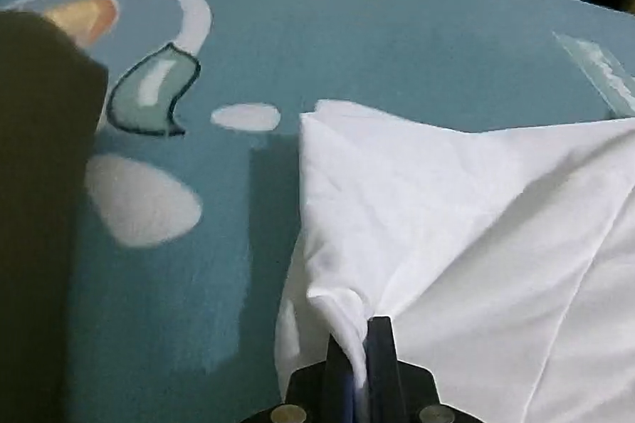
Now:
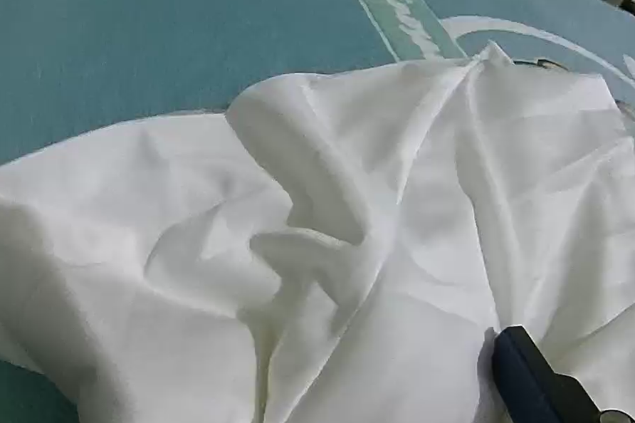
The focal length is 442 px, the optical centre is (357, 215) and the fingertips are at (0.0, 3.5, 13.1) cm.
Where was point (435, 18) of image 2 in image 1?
[629, 76]
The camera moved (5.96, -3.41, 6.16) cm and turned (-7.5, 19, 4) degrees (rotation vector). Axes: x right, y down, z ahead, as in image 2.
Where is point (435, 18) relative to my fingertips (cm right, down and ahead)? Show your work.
Same point in image 1: (629, 76)
Lens distortion: too large to triangulate
Depth ~ 30.1 cm
Right of the camera ~ 5.8 cm
Down from the camera ~ -14.6 cm
Offset = (right, down, depth) - fingertips = (5.8, -14.6, 30.1) - (0.0, 3.5, 13.1) = (5.8, -18.1, 17.0) cm
Would closing now pinch that exact spot? no
